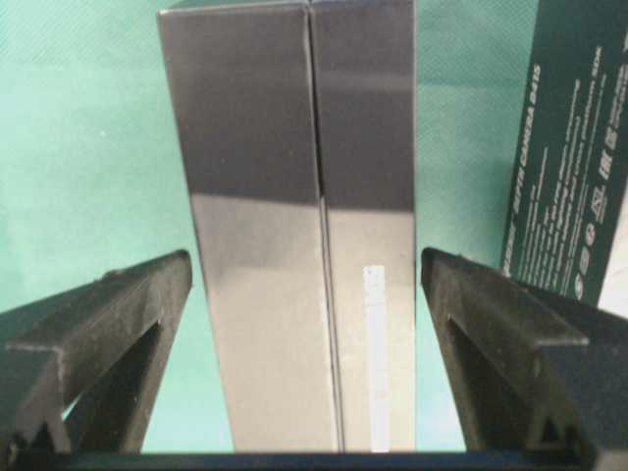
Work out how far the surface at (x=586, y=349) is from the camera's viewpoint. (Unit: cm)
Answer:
around 8.7 cm
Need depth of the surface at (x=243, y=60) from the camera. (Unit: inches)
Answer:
around 5.0 in
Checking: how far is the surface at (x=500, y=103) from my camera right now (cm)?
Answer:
around 21.8 cm
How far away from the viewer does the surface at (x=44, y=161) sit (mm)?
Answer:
around 236 mm
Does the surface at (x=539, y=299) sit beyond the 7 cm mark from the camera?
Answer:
yes
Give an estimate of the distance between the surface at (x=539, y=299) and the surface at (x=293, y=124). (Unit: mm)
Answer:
around 59 mm
